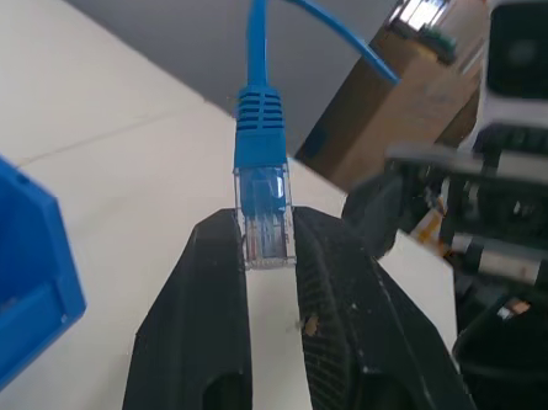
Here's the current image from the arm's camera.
[request] distance camera the spot at (99, 137)
(in cm) Tell me briefly.
[reply] Estimated at 42.8cm.
[request] Checking: how far is the spot at (547, 85) from the spot at (351, 362)? (in cm) Tell me briefly.
[reply] My estimate is 14.6cm.
[request] i need the depth for the spot at (351, 362)
(in cm) Tell me briefly.
[reply] Around 6.2cm.
